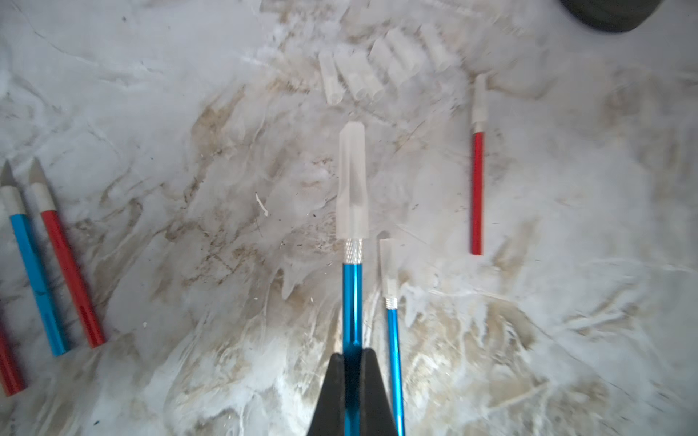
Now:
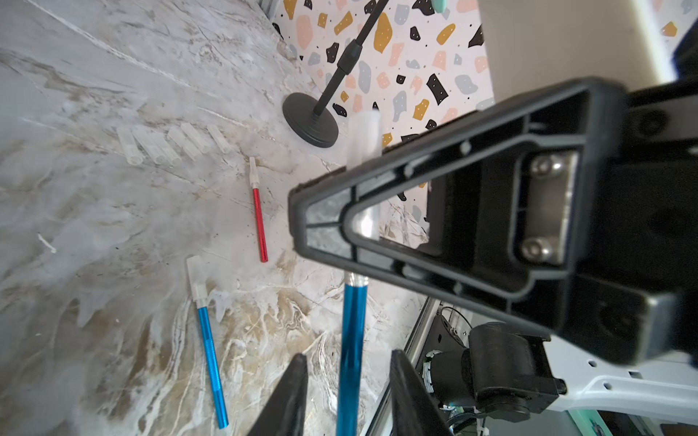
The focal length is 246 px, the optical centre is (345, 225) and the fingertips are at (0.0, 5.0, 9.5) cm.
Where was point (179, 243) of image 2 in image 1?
[373, 214]
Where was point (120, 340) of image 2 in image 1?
[313, 322]
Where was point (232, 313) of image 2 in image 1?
[425, 320]
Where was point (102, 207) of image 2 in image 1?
[303, 163]
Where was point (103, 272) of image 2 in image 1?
[302, 243]
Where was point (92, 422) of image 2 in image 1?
[291, 396]
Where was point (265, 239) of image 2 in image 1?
[481, 219]
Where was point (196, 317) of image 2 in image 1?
[383, 316]
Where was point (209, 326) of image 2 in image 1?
[397, 332]
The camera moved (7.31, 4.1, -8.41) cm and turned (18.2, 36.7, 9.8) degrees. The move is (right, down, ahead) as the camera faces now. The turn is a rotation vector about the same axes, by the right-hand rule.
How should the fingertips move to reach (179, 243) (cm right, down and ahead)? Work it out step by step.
Same point in image 1: (373, 214)
Lens distortion: small
Corrected for the turn = (373, 214) rotated by (-18.2, -36.7, -9.8) degrees = (204, 311)
Disparity in y = 311 − 243 = 68 px
Pixels from centre = 311 − 225 = 86 px
Depth = (focal length × move down − pixels from centre × move ahead) / disparity = (246 × 4.1 − 86 × (-8.41)) / 68 = (1008.6 − (-723.26)) / 68 = 1731.86 / 68 = 25.5 cm
Right of the camera ≈ -17.2 cm
Down from the camera ≈ 1.6 cm
Offset = (right, down, depth) − fingertips = (-17.2, 1.6, 25.5) − (0.0, 5.0, 9.5) = (-17.2, -3.4, 16.0) cm
Between the fingers? no
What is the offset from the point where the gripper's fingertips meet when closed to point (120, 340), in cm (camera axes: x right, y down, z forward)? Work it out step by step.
Same point in image 1: (313, 322)
Lens distortion: small
Corrected for the turn = (313, 322) rotated by (-18.2, -36.7, -9.8) degrees = (108, 529)
Disparity in y = 529 − 340 = 189 px
Pixels from centre = 529 − 225 = 304 px
Depth = (focal length × move down − pixels from centre × move ahead) / disparity = (246 × 4.1 − 304 × (-8.41)) / 189 = (1008.6 − (-2556.64)) / 189 = 3565.24 / 189 = 18.9 cm
Right of the camera ≈ -17.3 cm
Down from the camera ≈ 8.3 cm
Offset = (right, down, depth) − fingertips = (-17.3, 8.3, 18.9) − (0.0, 5.0, 9.5) = (-17.3, 3.3, 9.4) cm
Between the fingers? no
